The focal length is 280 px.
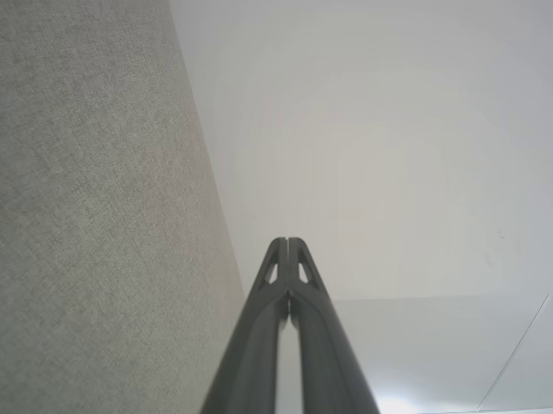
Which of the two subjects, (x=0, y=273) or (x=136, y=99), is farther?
(x=136, y=99)

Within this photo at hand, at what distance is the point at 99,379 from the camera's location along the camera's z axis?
171 millimetres

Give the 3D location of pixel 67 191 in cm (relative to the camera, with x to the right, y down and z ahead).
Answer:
(-11.5, -0.8, 15.7)

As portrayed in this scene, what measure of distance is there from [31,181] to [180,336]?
0.182 m

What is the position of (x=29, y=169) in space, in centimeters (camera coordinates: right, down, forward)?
(-12.0, -1.8, 13.8)

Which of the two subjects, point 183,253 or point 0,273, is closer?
point 0,273

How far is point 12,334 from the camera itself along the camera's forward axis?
0.128 metres

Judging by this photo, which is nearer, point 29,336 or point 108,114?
point 29,336

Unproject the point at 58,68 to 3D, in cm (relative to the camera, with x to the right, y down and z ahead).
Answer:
(-12.1, -7.7, 15.5)

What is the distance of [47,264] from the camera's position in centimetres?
14.5

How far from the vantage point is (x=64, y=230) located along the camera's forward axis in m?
0.154

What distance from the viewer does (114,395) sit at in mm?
182

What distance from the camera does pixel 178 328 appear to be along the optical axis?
0.852 feet

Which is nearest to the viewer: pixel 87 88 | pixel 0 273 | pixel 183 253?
pixel 0 273

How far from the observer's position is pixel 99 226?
0.177 metres

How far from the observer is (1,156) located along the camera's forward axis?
12.6 cm

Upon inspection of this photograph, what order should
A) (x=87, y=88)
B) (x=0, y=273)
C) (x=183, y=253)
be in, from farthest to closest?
(x=183, y=253), (x=87, y=88), (x=0, y=273)

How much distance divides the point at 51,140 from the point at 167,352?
7.22 inches

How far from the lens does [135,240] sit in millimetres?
209

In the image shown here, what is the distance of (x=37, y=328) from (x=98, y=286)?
0.039m

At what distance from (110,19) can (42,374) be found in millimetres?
226

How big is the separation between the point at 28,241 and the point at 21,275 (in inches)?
0.63

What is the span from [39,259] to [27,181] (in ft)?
0.126
